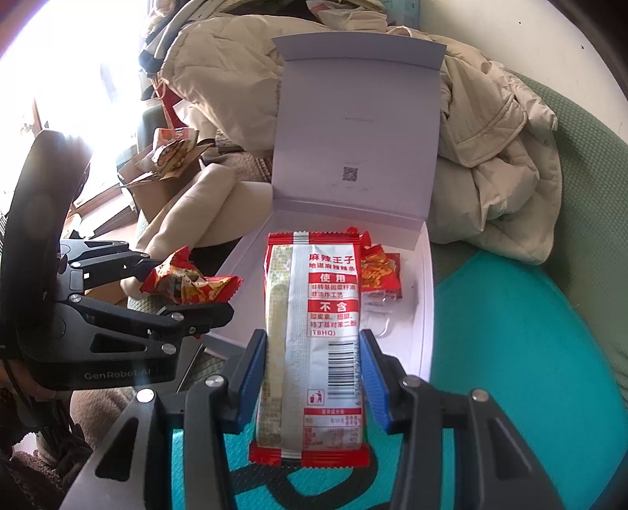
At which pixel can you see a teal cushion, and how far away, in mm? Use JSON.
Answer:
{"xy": [510, 353], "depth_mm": 215}

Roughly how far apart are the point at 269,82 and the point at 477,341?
449mm

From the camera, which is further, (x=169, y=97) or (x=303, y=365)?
(x=169, y=97)

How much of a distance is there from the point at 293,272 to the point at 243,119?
0.28m

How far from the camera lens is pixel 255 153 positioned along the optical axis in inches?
13.32

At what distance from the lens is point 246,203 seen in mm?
289

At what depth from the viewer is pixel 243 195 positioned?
0.958 ft

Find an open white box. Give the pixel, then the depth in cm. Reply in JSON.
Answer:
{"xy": [426, 314], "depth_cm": 21.9}

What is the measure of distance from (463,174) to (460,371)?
0.877 feet

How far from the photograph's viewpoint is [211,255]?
0.34m

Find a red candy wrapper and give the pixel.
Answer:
(188, 285)

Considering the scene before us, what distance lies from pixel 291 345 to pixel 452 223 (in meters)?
0.30

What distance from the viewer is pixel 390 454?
0.17m

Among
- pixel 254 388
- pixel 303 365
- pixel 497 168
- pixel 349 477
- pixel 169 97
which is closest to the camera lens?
pixel 254 388

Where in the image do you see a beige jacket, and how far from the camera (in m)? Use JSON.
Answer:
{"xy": [490, 165], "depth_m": 0.267}

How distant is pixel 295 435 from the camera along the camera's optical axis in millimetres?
89

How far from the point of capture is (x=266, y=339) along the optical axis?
0.367ft

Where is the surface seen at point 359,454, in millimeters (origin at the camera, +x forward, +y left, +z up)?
(84, -21, -81)

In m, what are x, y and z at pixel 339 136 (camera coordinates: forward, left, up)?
(0.284, -0.036, 0.179)

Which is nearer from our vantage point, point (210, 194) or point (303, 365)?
point (303, 365)

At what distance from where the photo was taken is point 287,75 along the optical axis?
0.867ft
